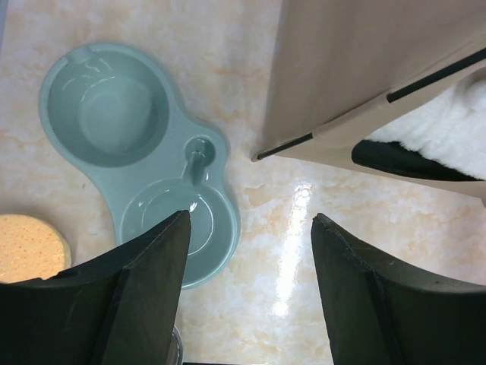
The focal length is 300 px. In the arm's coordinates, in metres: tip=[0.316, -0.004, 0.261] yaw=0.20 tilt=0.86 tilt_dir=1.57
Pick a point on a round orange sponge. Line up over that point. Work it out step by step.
Round orange sponge: pixel (34, 251)
Where the gripper would land: (213, 194)
Gap right in the picture ≈ -0.188 m
Gap up in the picture ≈ -0.058 m
Picture right, in the arm's axes = (cos(yaw), sin(yaw)) = (cos(0.20), sin(0.20)) = (0.980, 0.199)
Picture up, in the arm's axes = (-sin(yaw), cos(yaw)) = (-0.199, 0.980)
Move = gap right · picture right + gap up · picture up = -0.188 · (0.980, 0.199) + (-0.058) · (-0.199, 0.980) = (-0.173, -0.094) m
Goal = tip + move = (0.316, -0.004) + (-0.173, -0.094) = (0.143, -0.098) m
Distance to move = √((-0.173)² + (-0.094)²) = 0.197 m
Lined up before the move (within 0.02 m)? 0.197 ≥ 0.02, so no
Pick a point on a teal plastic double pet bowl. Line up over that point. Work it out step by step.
Teal plastic double pet bowl: pixel (114, 117)
Where the gripper would land: (213, 194)
Gap right in the picture ≈ -0.114 m
Gap up in the picture ≈ 0.091 m
Picture right, in the arm's axes = (cos(yaw), sin(yaw)) = (cos(0.20), sin(0.20)) = (0.980, 0.199)
Picture up, in the arm's axes = (-sin(yaw), cos(yaw)) = (-0.199, 0.980)
Move = gap right · picture right + gap up · picture up = -0.114 · (0.980, 0.199) + 0.091 · (-0.199, 0.980) = (-0.130, 0.066) m
Goal = tip + move = (0.316, -0.004) + (-0.130, 0.066) = (0.186, 0.062) m
Distance to move = √((-0.130)² + 0.066²) = 0.146 m
Lined up before the move (within 0.02 m)? 0.146 ≥ 0.02, so no
